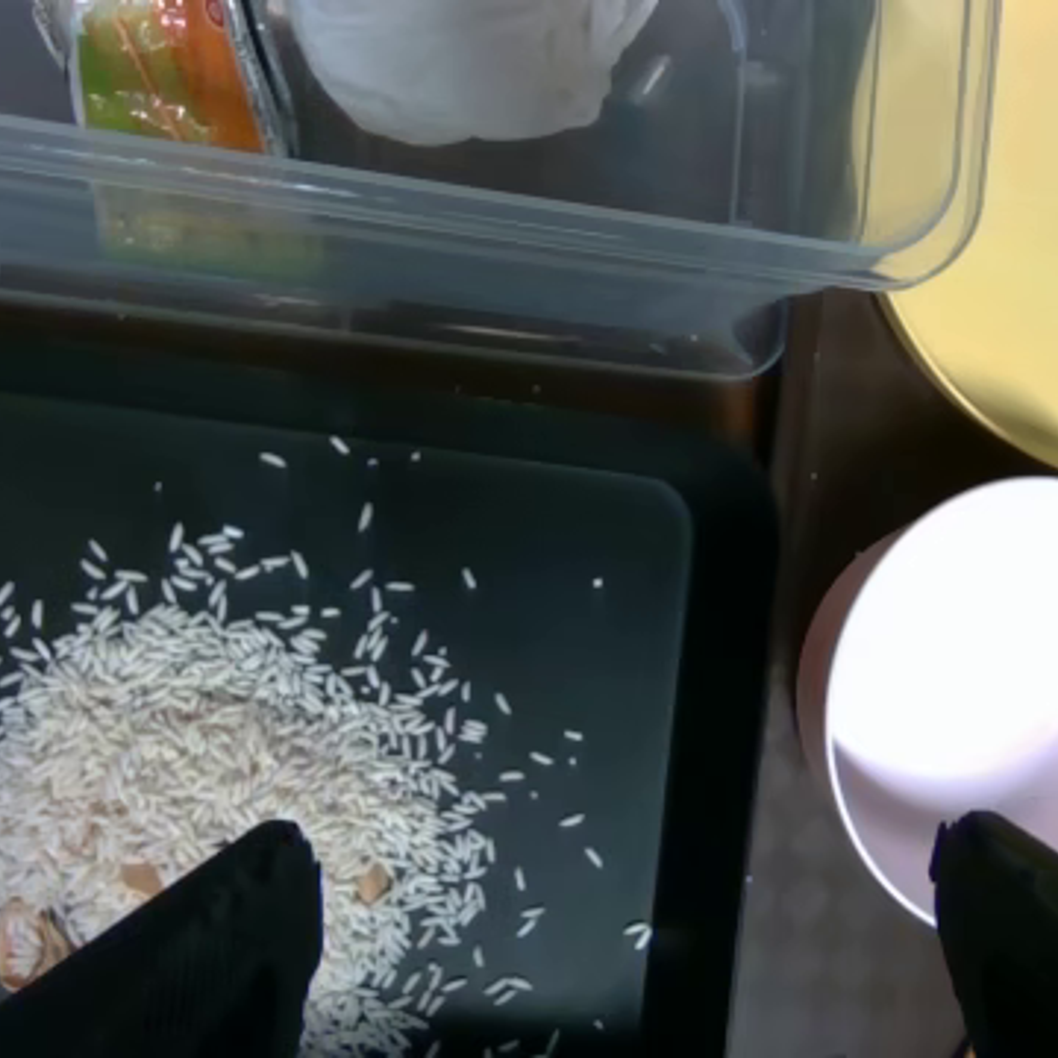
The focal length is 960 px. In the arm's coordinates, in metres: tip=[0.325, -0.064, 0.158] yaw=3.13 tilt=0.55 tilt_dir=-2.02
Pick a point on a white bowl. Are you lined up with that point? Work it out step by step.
White bowl: pixel (1012, 689)
Where the gripper would land: (459, 677)
Error right in the image ≈ 0.165 m
Error up in the image ≈ -0.005 m
Image right, in the arm's axes = (cos(yaw), sin(yaw)) = (cos(3.13), sin(3.13)) = (-1.000, 0.012)
Image up, in the arm's axes = (-sin(yaw), cos(yaw)) = (-0.012, -1.000)
Move = error right * image right + error up * image up = 0.165 * (-1.000, 0.012) + (-0.005) * (-0.012, -1.000) = (-0.165, 0.007) m
Target = tip + move = (0.325, -0.064) + (-0.165, 0.007) = (0.160, -0.057) m
Length of the move = sqrt((-0.165)^2 + 0.007^2) = 0.165 m
Lined up (within 0.02 m)? 0.165 >= 0.02, so no
